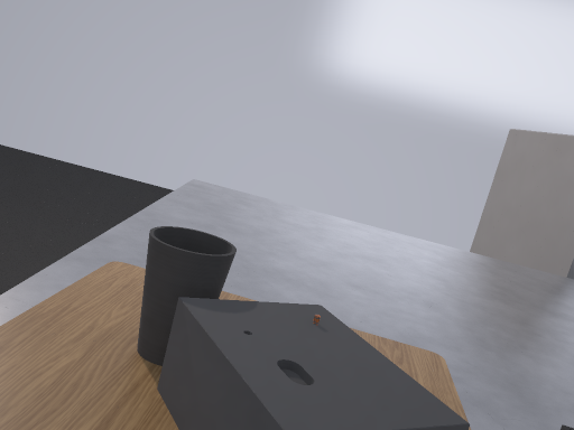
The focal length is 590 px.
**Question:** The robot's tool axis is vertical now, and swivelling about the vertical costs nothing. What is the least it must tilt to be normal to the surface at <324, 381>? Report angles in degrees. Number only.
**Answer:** 0

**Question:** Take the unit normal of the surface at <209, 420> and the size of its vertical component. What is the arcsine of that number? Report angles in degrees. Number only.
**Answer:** 0

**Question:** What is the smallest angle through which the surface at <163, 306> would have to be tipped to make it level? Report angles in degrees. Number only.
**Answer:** 84

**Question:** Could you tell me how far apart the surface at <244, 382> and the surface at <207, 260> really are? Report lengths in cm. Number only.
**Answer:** 13.7

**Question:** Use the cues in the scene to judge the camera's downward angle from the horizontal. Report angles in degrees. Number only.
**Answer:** 11

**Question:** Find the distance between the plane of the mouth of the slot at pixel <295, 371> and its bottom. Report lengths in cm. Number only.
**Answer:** 0.6

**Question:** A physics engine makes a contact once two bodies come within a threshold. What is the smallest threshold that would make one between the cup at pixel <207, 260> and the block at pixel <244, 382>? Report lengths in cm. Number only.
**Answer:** 2.2

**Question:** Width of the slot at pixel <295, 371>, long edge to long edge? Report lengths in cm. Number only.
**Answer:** 1.6

